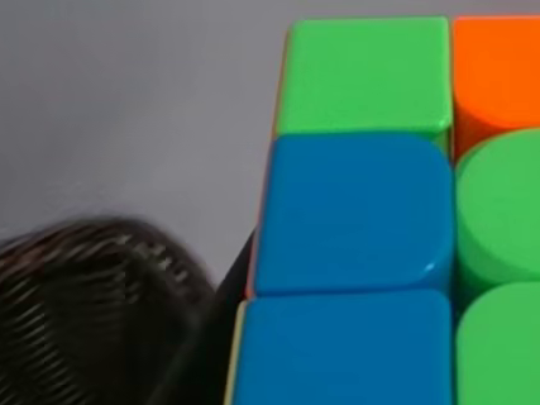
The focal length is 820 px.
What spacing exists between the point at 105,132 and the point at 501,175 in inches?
8.49

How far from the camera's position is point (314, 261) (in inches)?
2.98

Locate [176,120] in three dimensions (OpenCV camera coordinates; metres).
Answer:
(-0.030, -0.027, 0.289)

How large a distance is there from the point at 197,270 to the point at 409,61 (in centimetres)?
21.1

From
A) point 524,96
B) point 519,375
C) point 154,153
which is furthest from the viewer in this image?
point 154,153

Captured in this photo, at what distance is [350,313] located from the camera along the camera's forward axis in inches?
2.80

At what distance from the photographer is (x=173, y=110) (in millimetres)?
286

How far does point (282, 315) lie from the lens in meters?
0.07

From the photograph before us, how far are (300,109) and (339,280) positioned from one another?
0.074ft

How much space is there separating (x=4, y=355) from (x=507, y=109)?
268mm

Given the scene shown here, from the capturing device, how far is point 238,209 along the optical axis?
34.3cm

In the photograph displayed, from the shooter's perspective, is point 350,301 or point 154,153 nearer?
point 350,301

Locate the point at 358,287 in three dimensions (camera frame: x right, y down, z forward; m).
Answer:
(0.008, 0.008, 0.073)

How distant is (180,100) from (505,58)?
0.20 m

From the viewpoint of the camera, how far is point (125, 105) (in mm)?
275

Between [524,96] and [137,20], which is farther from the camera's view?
[137,20]

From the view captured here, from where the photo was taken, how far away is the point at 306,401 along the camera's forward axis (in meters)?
0.07

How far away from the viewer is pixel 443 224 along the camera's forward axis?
75 millimetres

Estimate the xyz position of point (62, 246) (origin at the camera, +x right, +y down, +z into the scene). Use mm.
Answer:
(-68, 15, 298)

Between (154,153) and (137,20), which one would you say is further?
(154,153)

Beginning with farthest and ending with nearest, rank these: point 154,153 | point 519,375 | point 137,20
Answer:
point 154,153 → point 137,20 → point 519,375

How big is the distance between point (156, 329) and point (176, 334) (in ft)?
0.05

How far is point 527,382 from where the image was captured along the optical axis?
6.4cm
